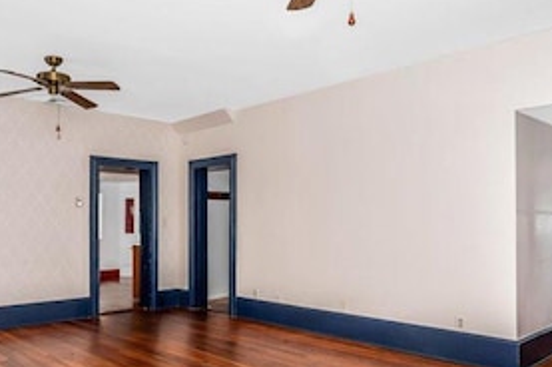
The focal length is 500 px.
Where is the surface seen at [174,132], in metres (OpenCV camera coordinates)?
(-1.63, -0.76, 7.77)

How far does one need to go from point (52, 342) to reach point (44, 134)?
8.63 ft

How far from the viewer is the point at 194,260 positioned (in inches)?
292

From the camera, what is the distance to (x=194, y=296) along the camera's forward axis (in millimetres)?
7413

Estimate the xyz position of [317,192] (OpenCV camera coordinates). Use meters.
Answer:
(0.44, 0.13, 5.93)

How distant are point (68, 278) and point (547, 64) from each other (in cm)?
569

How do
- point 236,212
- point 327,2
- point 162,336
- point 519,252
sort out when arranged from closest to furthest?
point 327,2
point 519,252
point 162,336
point 236,212

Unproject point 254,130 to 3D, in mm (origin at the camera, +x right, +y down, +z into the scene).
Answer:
(-335, -666, 6704)

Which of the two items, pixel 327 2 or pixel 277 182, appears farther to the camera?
pixel 277 182

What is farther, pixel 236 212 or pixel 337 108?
pixel 236 212

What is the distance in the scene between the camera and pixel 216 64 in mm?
5005

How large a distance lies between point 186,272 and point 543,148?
16.2 ft

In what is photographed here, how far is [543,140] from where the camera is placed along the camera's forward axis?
5013mm

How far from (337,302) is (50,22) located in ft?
12.9

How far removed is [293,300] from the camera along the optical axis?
19.8ft

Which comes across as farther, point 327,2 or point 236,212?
point 236,212

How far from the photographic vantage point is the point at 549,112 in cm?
465

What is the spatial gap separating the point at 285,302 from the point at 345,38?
10.5ft

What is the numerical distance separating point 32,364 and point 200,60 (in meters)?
3.20

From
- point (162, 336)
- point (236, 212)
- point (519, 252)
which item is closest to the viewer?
point (519, 252)

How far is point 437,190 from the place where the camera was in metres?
4.95

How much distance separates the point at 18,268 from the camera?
19.2ft

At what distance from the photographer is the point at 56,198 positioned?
20.5 feet
